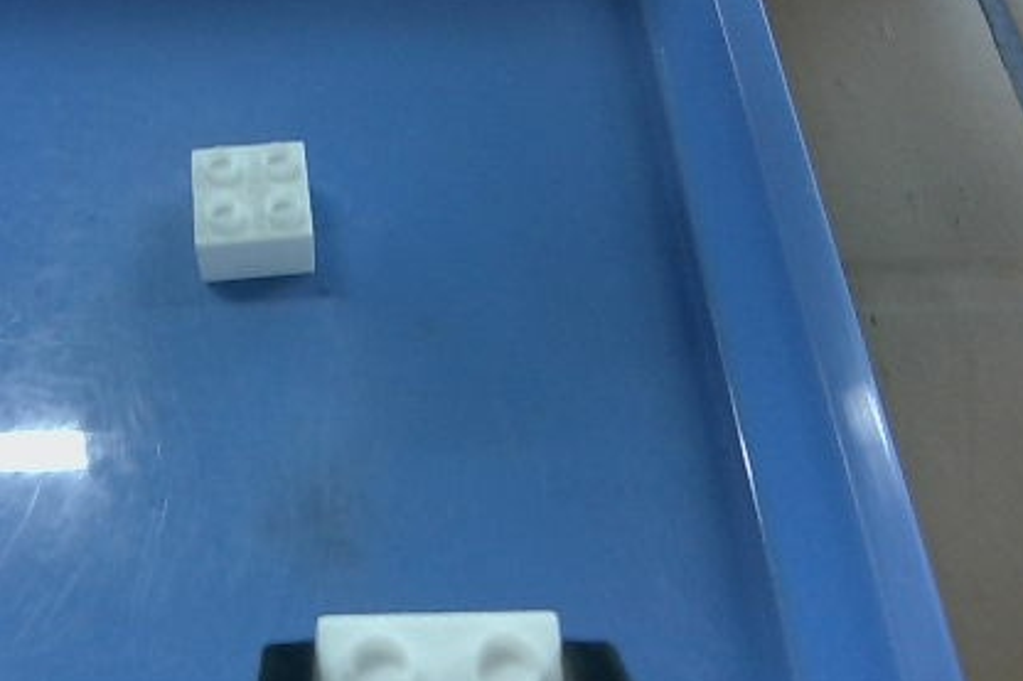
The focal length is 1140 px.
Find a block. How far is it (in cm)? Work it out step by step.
Pixel: (247, 190)
Opposite edges: (245, 147), (258, 276)
Apparent span = sqrt((258 - 245)**2 + (276 - 147)**2) = 130 px
Real span ~ 3.6 cm
Distance = focal length * real span / apparent span = 1140 * 3.6 / 130 = 31.6 cm
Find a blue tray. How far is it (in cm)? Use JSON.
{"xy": [62, 475], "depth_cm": 28.8}
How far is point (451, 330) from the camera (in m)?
0.311
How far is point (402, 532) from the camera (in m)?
0.282
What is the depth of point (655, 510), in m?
0.286
